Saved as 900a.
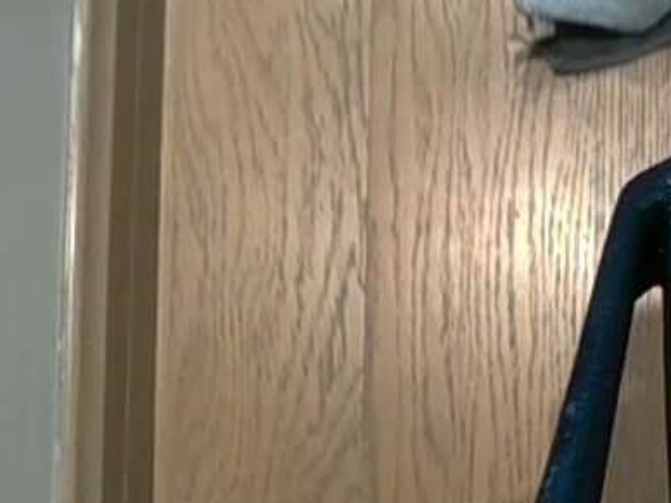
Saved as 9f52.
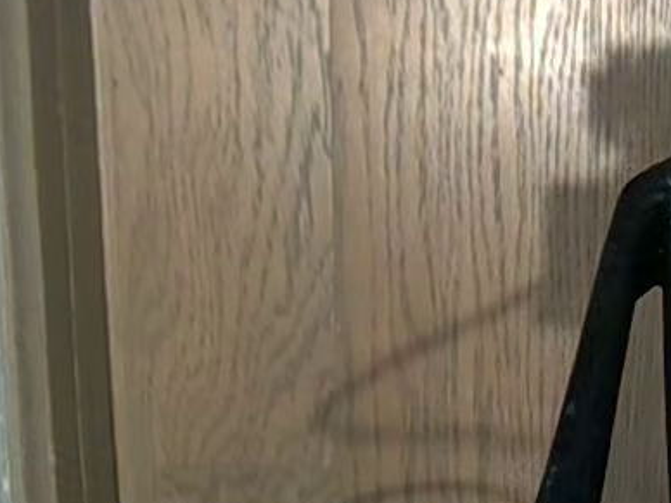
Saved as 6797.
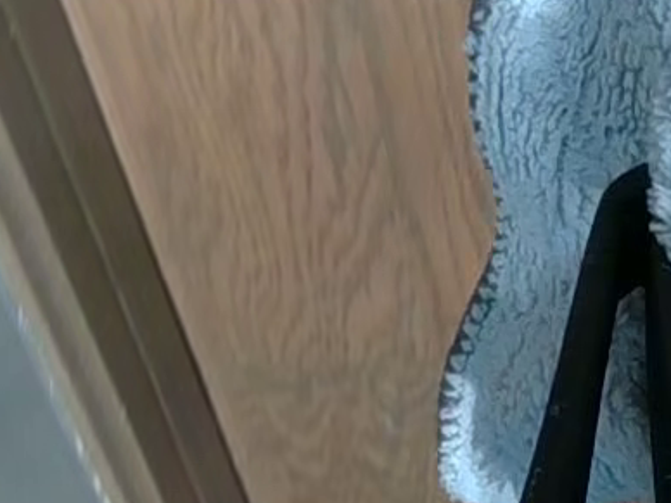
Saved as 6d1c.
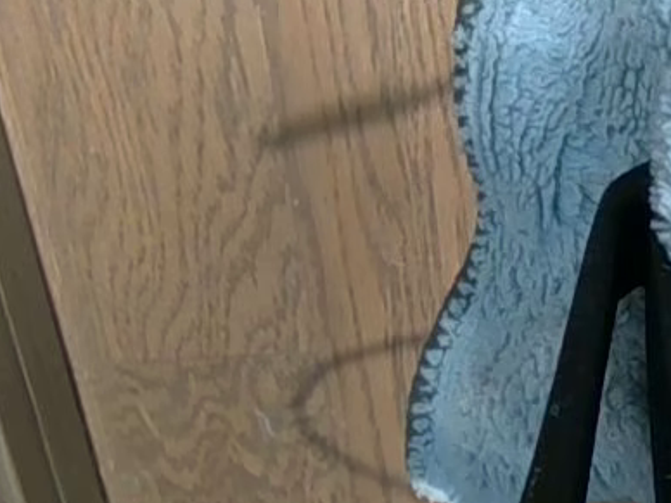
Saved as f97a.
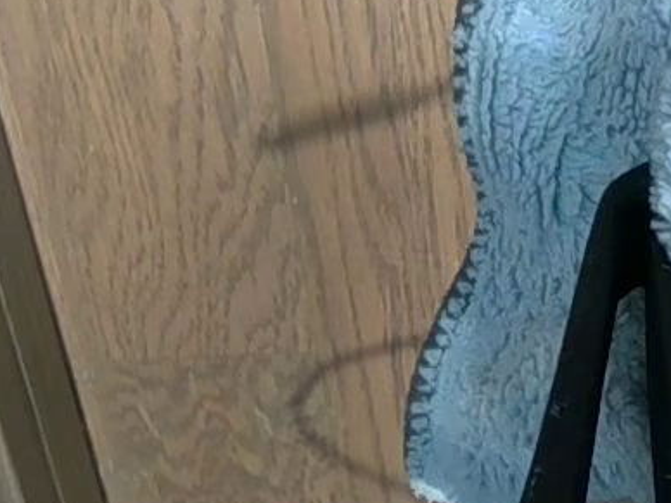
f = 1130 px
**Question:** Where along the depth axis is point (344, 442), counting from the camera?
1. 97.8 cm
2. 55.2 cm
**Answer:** 2. 55.2 cm

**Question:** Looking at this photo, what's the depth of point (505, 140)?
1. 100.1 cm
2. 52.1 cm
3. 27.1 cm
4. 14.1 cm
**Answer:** 4. 14.1 cm

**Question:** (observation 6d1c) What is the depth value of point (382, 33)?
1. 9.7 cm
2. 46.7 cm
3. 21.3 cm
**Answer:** 2. 46.7 cm

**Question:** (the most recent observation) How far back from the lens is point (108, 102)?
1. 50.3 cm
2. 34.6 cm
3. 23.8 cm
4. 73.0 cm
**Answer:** 1. 50.3 cm

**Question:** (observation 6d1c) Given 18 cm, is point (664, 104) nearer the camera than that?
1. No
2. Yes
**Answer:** 2. Yes

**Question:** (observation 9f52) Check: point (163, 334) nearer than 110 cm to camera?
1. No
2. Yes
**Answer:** 2. Yes

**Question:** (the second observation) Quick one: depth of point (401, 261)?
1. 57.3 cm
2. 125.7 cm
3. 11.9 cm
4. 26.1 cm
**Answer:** 1. 57.3 cm

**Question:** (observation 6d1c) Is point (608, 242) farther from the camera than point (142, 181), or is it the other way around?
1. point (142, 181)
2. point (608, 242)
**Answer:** 1. point (142, 181)

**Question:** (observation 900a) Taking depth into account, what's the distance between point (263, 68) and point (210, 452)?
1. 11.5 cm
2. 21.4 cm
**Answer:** 2. 21.4 cm

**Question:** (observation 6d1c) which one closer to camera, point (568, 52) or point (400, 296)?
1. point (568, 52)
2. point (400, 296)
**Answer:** 1. point (568, 52)

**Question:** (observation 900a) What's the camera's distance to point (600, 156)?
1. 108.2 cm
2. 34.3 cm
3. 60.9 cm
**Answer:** 3. 60.9 cm

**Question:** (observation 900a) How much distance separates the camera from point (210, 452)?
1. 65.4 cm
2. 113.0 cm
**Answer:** 1. 65.4 cm

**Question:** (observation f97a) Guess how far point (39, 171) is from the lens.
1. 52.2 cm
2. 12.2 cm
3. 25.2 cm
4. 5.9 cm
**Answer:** 1. 52.2 cm

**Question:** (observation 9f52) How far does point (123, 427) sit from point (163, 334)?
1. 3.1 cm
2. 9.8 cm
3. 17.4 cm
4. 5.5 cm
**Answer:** 4. 5.5 cm

